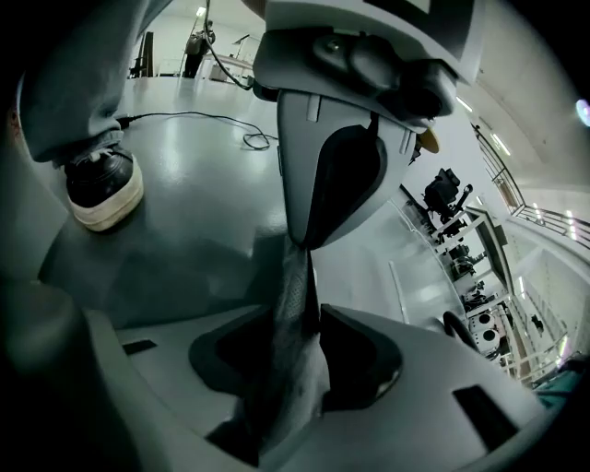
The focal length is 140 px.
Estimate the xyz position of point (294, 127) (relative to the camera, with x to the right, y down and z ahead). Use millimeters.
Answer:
(-1, -58, 63)

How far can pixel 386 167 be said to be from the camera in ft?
0.272

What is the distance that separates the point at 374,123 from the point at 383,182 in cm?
4.1

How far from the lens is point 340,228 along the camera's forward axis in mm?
112

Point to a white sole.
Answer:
(112, 213)

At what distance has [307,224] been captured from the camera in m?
0.108

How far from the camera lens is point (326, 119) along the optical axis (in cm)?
6.0

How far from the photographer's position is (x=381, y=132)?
0.069 metres

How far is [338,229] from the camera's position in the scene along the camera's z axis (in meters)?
0.112

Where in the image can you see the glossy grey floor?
(203, 175)

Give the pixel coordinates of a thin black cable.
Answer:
(191,113)

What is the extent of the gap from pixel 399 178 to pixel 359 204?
3.9 centimetres

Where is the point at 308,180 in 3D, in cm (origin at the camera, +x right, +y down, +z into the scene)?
(0.7, -3.5, 8.1)

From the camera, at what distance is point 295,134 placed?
65 millimetres

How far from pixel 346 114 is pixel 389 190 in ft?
0.207

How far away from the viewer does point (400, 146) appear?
7.2 centimetres
